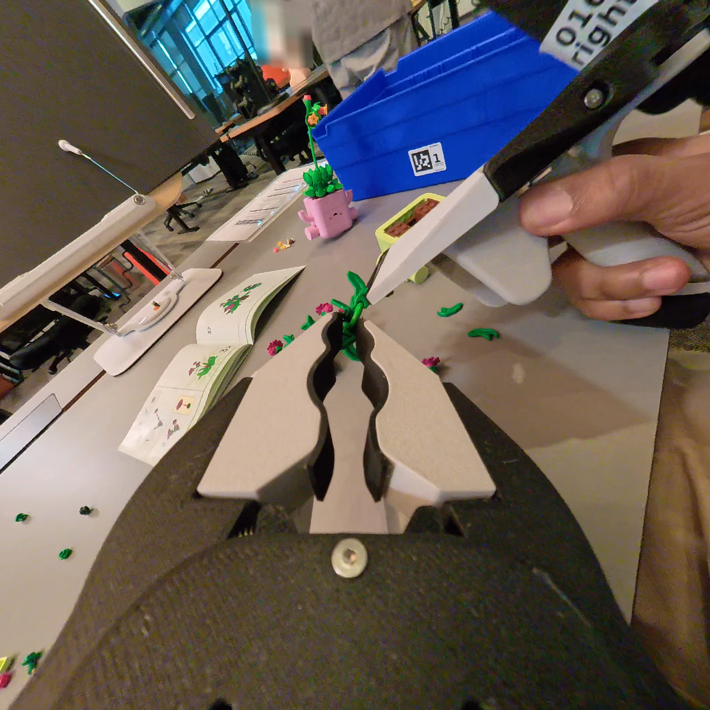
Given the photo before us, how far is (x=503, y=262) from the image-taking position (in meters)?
0.13

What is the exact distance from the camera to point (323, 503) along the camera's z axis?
0.582ft

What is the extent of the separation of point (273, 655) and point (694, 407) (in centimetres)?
23.4

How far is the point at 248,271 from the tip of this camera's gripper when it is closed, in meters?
0.36

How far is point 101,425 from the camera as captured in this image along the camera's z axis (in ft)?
1.15

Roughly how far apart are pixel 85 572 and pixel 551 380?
0.35 m

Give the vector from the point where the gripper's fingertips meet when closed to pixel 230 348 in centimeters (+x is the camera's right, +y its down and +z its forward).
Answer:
(-13.0, 0.7, 15.8)

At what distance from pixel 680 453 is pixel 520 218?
14.6cm

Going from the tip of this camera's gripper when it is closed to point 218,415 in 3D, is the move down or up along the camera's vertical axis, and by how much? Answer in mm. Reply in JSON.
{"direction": "down", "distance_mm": 31}

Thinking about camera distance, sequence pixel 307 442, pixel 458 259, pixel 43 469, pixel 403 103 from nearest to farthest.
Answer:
1. pixel 307 442
2. pixel 458 259
3. pixel 403 103
4. pixel 43 469

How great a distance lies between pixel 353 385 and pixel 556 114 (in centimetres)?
17.6

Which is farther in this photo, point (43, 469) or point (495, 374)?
point (43, 469)

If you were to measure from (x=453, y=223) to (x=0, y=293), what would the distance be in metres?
0.46

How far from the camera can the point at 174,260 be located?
3.43 m

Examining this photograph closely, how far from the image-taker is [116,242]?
0.37 metres

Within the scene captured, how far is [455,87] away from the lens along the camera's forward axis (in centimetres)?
27.6

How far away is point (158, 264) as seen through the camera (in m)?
1.93

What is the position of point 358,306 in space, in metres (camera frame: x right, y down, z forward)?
(0.002, -0.023, 0.143)

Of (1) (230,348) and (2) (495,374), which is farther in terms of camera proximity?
(1) (230,348)

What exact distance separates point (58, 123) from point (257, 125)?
227.2 cm

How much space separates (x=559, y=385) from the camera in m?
0.16

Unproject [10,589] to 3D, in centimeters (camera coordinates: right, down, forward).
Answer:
(-28.0, 19.1, 24.3)

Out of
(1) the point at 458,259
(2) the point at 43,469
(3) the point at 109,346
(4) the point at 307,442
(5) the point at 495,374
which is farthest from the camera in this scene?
(3) the point at 109,346

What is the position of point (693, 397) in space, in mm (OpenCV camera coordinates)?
(191, 24, 168)

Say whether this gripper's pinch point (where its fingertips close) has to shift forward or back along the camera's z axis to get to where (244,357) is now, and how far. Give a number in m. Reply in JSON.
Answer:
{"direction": "forward", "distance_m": 0.157}

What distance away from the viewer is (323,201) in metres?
0.36
